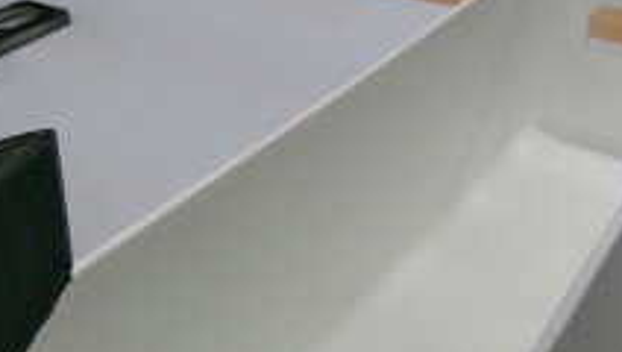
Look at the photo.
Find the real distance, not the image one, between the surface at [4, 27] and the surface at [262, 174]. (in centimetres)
44.0 centimetres

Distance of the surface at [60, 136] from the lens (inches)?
I'd say 15.5 inches.

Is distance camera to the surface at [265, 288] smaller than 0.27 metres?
yes

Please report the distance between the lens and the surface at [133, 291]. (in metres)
0.164 metres.

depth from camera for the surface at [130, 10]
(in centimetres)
Close to 55.6 centimetres.

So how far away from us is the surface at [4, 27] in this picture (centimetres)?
Roughly 53.0 centimetres from the viewpoint.

